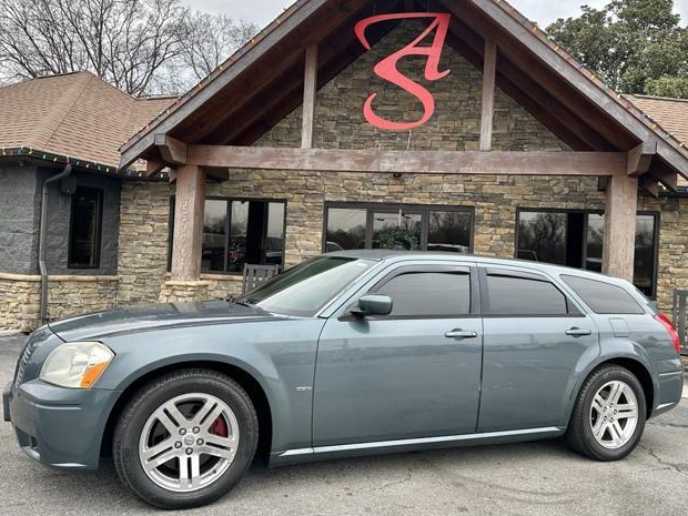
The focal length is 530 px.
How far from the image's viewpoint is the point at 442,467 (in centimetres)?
380

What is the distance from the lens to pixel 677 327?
296 inches

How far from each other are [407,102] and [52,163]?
662cm

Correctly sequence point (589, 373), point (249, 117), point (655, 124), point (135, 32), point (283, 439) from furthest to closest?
1. point (135, 32)
2. point (249, 117)
3. point (655, 124)
4. point (589, 373)
5. point (283, 439)

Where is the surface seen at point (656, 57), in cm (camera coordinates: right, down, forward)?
(1455, -936, 2459)

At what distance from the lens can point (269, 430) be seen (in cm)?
329

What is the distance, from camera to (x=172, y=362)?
3.00 meters

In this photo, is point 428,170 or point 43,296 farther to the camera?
point 43,296

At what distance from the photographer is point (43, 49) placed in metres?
27.1

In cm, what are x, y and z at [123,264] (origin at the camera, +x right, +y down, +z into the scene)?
(-457, 14, 1092)

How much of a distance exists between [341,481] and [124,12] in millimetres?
32376

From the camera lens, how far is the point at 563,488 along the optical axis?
11.5 feet

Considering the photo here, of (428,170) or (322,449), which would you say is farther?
(428,170)

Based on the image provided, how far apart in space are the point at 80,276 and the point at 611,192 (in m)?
9.33

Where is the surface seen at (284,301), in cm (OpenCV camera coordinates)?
(-42, 31, 371)

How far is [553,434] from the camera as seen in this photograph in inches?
155

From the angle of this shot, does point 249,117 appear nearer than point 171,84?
Yes

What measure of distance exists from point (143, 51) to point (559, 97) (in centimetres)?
2899

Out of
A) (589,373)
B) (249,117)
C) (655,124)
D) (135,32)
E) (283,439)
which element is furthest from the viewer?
(135,32)

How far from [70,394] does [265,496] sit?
1282mm

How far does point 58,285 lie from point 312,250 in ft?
15.7

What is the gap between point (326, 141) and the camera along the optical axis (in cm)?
1048

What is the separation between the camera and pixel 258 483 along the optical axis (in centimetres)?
339
